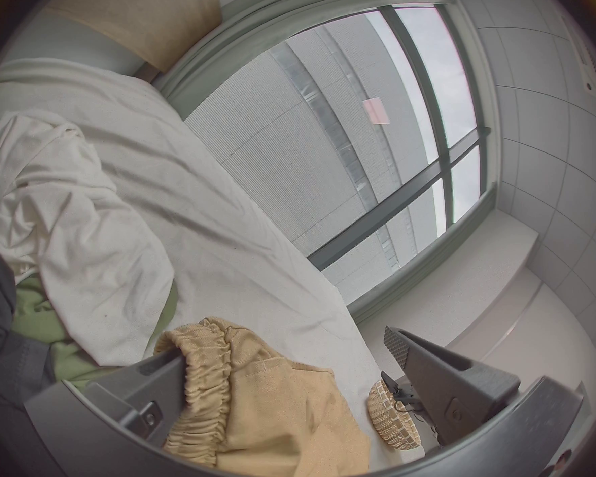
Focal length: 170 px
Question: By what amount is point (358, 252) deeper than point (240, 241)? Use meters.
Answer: Approximately 0.98 m

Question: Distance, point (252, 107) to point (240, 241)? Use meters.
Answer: Approximately 0.83 m

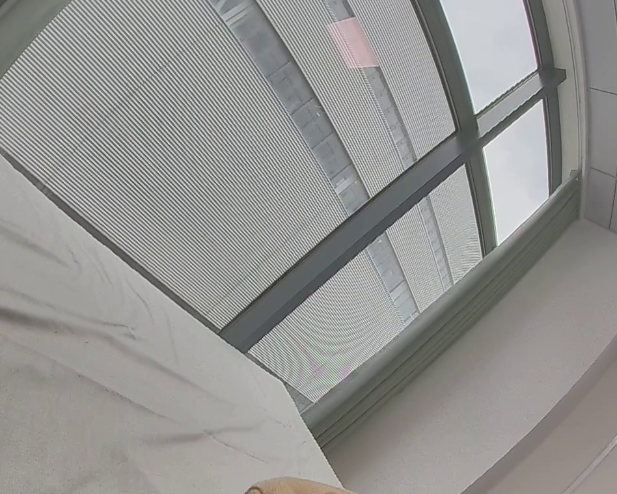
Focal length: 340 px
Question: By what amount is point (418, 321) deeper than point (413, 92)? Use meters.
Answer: Approximately 0.36 m

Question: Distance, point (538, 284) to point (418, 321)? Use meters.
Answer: Approximately 1.02 m

